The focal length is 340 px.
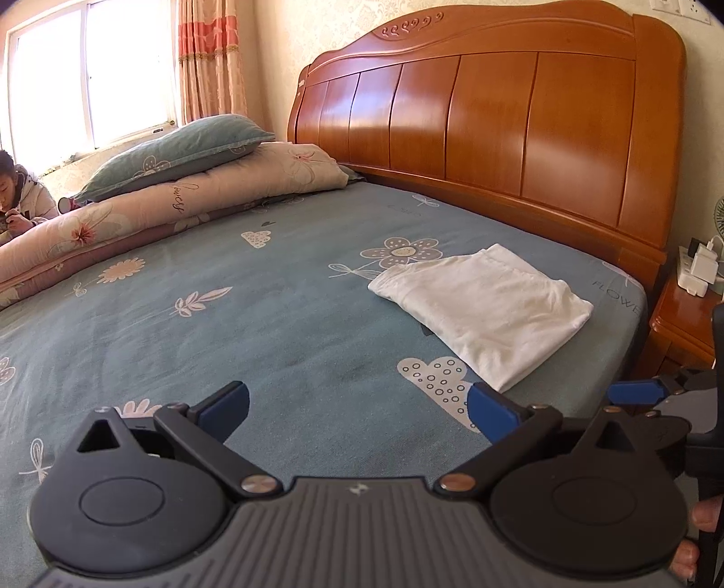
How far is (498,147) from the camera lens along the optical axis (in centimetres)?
72.2

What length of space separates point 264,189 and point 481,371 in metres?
0.90

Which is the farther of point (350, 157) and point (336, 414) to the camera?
point (350, 157)

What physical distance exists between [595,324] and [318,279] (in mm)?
470

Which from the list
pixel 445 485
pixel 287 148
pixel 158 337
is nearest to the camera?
pixel 445 485

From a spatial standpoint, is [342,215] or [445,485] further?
[342,215]

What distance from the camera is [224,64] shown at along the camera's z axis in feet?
5.95

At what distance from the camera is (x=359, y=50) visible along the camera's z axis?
110.4 centimetres

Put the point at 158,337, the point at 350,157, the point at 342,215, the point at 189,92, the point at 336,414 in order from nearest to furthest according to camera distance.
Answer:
the point at 336,414
the point at 158,337
the point at 342,215
the point at 350,157
the point at 189,92

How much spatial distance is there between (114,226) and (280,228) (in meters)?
0.52

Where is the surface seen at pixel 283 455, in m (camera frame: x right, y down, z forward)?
(-0.073, 0.145, 0.301)

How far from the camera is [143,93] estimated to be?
1738 mm

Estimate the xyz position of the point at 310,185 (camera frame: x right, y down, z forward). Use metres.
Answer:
(-0.161, -0.403, 1.071)

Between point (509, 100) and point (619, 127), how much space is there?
0.29m

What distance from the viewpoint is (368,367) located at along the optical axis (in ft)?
1.32

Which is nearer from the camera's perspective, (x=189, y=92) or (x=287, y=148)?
(x=287, y=148)

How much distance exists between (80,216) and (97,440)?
1.06 meters

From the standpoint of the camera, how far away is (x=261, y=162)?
1.02m

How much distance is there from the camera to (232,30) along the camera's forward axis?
1.68 meters

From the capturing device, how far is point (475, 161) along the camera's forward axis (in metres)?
0.80

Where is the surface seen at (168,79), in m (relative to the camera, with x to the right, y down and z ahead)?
(-1.417, -1.684, 1.781)

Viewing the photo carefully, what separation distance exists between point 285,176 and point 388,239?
51.3 centimetres

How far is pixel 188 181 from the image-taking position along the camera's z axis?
90.0 cm
